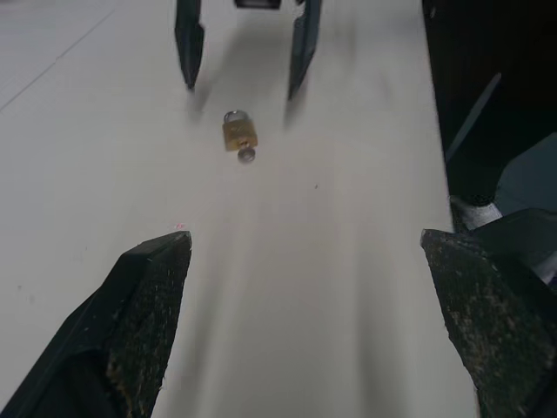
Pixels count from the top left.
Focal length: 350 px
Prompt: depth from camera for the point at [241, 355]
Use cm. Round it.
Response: 16 centimeters

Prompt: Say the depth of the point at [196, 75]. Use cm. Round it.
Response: 26 centimeters

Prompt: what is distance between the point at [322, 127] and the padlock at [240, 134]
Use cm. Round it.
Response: 6 centimeters

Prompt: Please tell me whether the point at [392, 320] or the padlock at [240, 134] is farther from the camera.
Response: the padlock at [240, 134]

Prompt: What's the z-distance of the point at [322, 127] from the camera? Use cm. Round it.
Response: 26 centimeters

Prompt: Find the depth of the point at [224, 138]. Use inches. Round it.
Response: 10 inches

